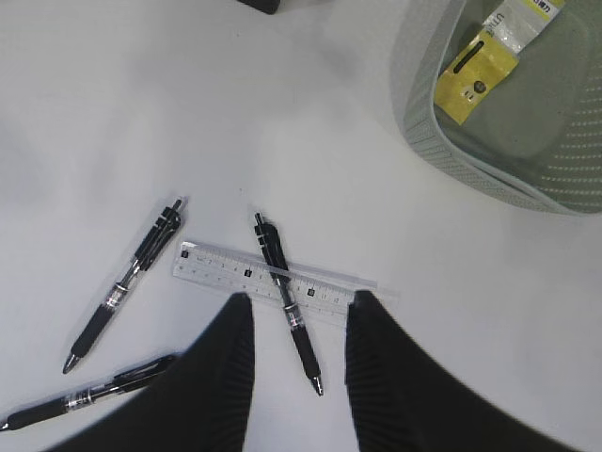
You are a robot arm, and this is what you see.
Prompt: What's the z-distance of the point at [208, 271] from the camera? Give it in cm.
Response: The camera is 35.2 centimetres from the point at [208, 271].

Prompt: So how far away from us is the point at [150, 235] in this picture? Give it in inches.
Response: The point at [150, 235] sits about 13.4 inches away.

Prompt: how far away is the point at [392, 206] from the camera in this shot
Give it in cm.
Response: Estimated at 36.9 centimetres.

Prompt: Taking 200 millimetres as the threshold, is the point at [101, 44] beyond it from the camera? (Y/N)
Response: Y

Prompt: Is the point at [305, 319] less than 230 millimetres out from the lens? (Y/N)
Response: N

